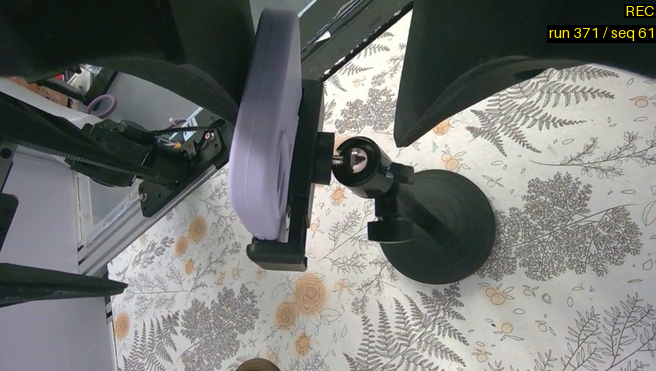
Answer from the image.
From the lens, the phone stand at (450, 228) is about 0.314 meters away.
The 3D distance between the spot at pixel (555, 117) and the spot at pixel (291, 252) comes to 0.297 meters.
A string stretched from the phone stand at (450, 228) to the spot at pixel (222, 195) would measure 0.328 meters.
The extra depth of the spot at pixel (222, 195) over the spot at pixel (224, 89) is 0.407 meters.
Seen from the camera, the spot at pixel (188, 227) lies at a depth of 0.516 meters.
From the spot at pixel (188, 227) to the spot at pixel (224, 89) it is 0.477 meters.
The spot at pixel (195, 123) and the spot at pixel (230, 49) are 0.515 meters apart.
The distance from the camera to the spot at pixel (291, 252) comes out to 0.128 meters.
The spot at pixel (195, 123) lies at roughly 0.565 meters from the camera.
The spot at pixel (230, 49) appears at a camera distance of 0.093 meters.
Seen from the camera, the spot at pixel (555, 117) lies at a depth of 0.303 meters.
